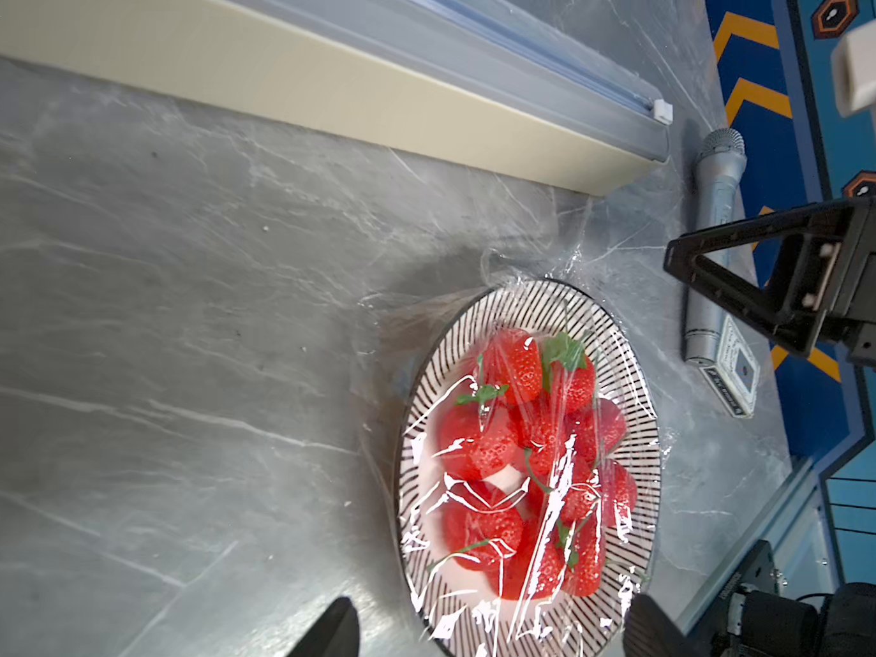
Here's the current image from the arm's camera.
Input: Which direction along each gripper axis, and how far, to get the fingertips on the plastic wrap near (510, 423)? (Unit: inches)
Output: You'd move 0.3 in right, 1.1 in down and 4.7 in forward.
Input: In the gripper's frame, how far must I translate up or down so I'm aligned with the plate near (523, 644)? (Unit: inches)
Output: In the gripper frame, the vertical correction needed to align with the plate near (523, 644) is 4.8 in down.
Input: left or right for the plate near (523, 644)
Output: Hmm, right.
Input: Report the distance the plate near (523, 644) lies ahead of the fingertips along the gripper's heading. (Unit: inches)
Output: Close to 2.9 in.
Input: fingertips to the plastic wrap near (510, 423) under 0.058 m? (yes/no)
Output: No
